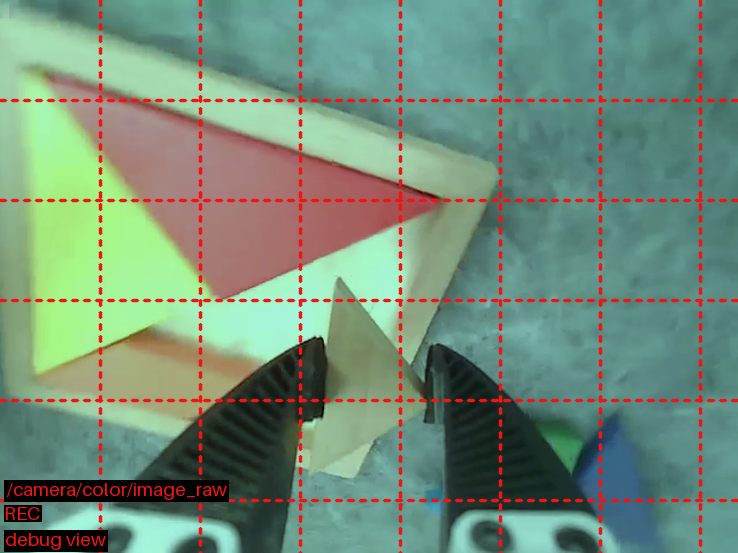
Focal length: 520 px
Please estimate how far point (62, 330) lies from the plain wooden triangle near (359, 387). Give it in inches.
About 3.9 in apart.
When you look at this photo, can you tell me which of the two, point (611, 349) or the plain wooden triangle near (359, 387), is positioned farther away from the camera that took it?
Point (611, 349) is deeper.
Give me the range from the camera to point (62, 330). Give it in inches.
Close to 6.4 in.
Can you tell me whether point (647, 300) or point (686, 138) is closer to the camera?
That would be point (686, 138).
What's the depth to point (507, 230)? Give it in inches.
5.7 in, roughly.
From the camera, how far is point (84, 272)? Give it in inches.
Its depth is about 5.9 in.
